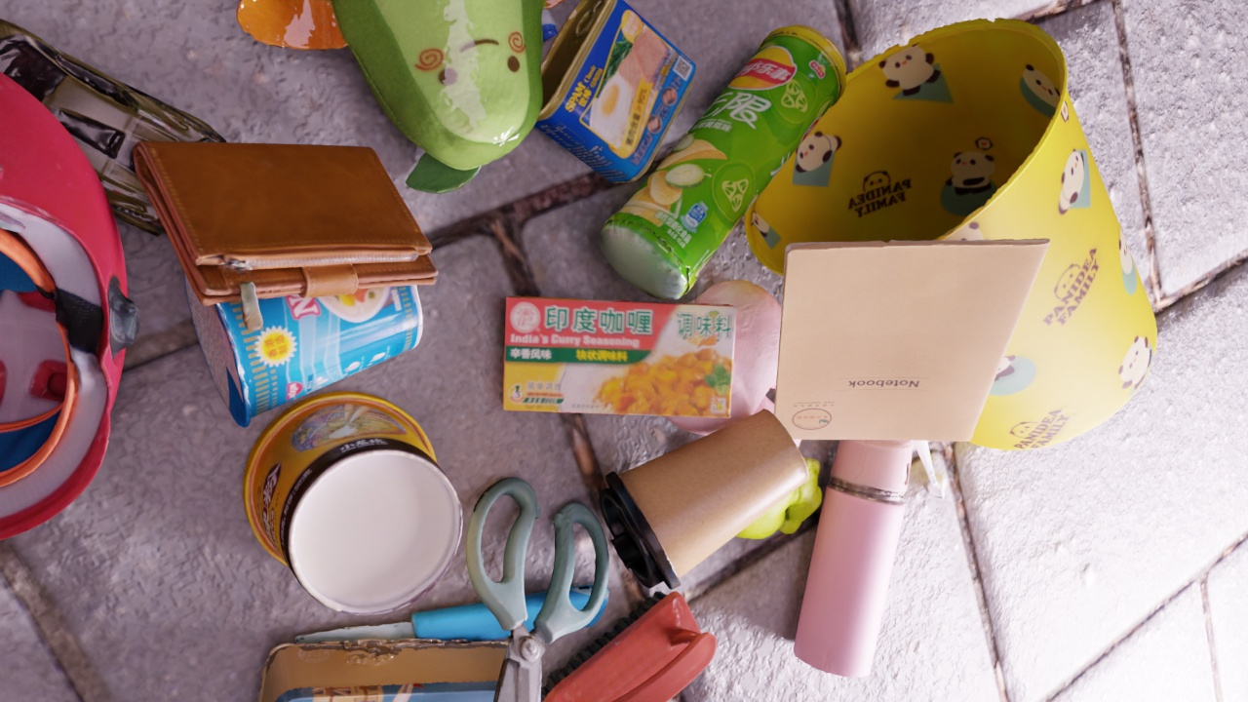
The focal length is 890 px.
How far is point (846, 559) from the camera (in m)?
0.72
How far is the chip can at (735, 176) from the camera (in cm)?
62.2
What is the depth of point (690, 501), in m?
0.59
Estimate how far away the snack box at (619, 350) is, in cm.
61.0
